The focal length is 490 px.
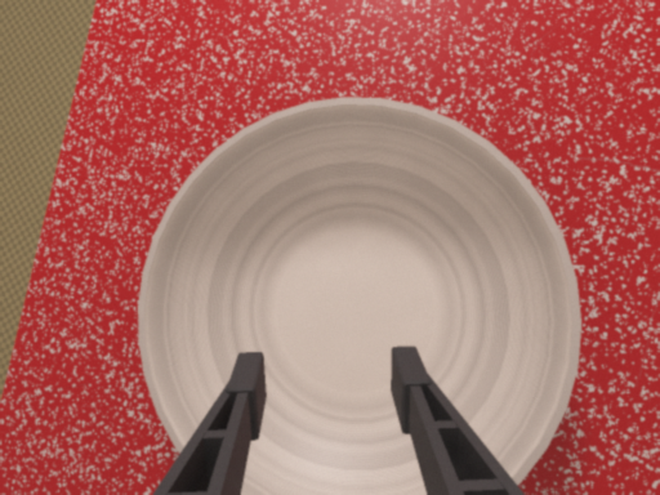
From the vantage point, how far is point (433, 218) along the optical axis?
8.55 inches

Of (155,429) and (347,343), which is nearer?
(347,343)

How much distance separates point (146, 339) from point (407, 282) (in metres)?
0.12

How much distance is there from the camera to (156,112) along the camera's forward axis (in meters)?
0.26

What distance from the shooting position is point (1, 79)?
1407 millimetres

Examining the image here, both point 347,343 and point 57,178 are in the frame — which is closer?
point 347,343

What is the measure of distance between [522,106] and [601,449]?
0.497ft

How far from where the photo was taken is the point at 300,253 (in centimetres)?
23.3

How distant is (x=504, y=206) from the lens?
0.633 feet

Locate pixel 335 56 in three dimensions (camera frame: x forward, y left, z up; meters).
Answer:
(0.243, -0.003, 0.095)

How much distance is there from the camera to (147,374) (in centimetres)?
20.5

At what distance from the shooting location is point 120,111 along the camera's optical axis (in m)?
0.27

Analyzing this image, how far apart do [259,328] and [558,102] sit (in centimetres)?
17.2

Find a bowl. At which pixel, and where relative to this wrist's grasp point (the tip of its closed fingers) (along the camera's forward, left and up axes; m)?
(352, 280), offset (0.112, -0.011, 0.014)

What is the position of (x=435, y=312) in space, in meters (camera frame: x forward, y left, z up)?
(0.218, -0.047, -0.029)

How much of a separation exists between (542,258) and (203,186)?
14.2cm

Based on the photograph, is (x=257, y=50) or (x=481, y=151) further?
(x=257, y=50)

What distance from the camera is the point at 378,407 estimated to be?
0.719 feet
